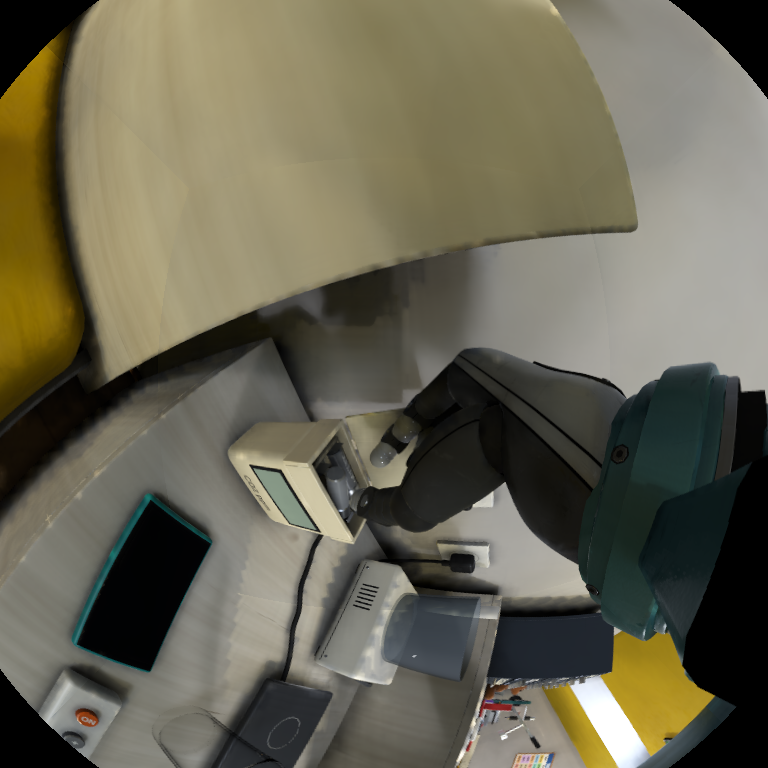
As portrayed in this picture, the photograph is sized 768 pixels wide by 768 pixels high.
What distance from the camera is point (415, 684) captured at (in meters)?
0.314

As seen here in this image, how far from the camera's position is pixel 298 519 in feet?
0.692

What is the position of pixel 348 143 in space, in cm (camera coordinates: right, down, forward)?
(-1.0, -7.1, 6.3)

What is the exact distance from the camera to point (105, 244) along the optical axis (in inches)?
4.89

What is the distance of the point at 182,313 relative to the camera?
125 mm

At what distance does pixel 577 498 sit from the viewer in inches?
1.86

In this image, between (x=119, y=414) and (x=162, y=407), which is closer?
(x=162, y=407)

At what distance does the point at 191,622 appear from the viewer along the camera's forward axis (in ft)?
0.459

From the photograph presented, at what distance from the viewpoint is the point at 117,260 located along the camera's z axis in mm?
127

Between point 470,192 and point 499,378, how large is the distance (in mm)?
58

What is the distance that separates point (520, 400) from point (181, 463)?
22.4 cm

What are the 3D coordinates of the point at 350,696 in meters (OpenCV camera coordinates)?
(-0.058, 0.541, 0.284)

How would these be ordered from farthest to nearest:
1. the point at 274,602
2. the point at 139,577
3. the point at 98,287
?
the point at 274,602
the point at 98,287
the point at 139,577

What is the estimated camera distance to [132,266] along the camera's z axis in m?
0.123

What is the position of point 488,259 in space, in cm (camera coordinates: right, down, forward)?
(7.9, -9.4, 19.4)

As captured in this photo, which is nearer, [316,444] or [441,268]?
[316,444]

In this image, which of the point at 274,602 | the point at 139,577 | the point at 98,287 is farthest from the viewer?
the point at 274,602

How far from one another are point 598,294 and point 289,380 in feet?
0.993

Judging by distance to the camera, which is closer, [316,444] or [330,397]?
[316,444]

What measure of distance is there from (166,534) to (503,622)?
70.7 centimetres

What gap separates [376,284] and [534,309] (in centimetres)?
13.2

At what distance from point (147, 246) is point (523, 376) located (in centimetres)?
19.3

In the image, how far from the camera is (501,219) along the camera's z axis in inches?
2.50
